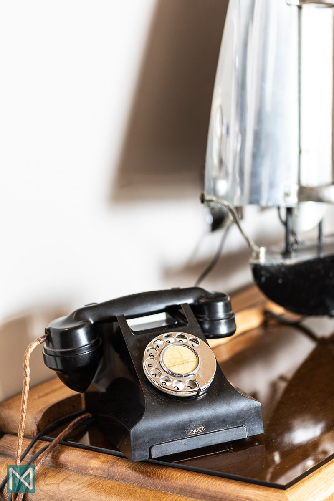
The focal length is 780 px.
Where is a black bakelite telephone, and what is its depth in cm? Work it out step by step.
Position in the image: (154, 371)
Edge pixels: (55, 320), (262, 430)
Size in the image = √((262 − 55)² + (430 − 320)²) = 234 px
Real size ≈ 24.0 cm
Distance = focal length × real size ÷ size in the image = 780 × 24.0 ÷ 234 = 80.0 cm
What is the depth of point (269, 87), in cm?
96.9
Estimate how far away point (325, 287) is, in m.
1.14
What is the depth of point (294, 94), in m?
0.98
